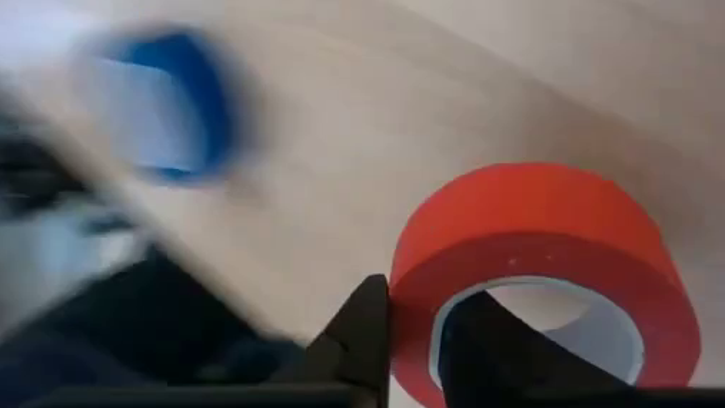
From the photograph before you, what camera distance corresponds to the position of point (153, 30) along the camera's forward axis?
0.20 metres

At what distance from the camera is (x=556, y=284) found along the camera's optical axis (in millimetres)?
84

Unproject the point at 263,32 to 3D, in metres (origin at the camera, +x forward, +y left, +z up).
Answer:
(0.163, 0.035, 0.060)

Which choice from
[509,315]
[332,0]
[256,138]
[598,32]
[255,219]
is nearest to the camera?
[509,315]

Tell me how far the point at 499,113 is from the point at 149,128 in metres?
0.14

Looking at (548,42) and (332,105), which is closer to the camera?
(548,42)

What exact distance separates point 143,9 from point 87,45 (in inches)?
2.65

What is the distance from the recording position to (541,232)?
0.261ft

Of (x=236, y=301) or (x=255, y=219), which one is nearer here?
(x=255, y=219)

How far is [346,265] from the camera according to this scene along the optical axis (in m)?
0.20

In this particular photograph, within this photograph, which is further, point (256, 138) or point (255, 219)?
point (255, 219)

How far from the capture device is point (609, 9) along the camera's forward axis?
0.10 metres

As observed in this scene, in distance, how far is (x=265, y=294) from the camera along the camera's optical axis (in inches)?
10.00

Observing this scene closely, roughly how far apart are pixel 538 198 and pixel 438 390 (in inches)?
1.82

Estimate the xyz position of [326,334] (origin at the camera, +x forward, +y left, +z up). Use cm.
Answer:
(7.3, 0.6, -2.1)

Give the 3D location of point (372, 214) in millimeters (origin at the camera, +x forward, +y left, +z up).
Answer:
(172, -4, -4)

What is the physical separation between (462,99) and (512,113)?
0.01 m

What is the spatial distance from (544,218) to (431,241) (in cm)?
2.1

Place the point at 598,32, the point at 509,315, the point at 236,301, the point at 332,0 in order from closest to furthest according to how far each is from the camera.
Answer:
the point at 509,315 < the point at 598,32 < the point at 332,0 < the point at 236,301

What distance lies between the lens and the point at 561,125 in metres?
0.12

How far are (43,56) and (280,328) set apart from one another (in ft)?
0.73

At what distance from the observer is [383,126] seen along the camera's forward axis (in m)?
0.15

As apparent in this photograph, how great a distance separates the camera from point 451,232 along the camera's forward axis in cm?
8.5
